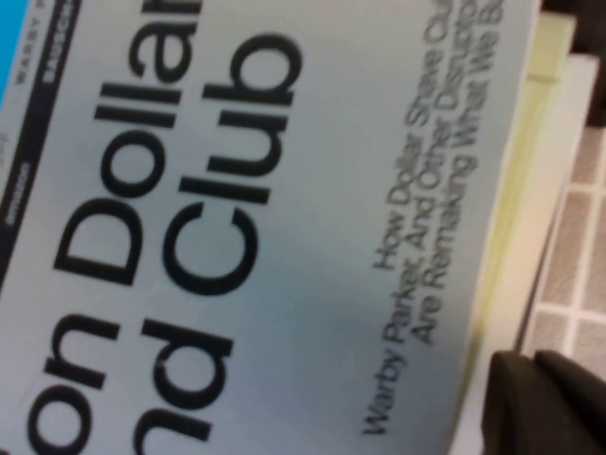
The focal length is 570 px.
The depth at the spot at pixel (258, 146) is 12.7cm.
Between the spot at pixel (379, 19) and the spot at pixel (537, 196), the one closer to the camera is the spot at pixel (379, 19).
Straight-line distance, the spot at pixel (556, 384) to the spot at pixel (588, 252): 9.6cm.
From the spot at pixel (417, 401) to the spot at pixel (573, 374) it is 2.8cm.
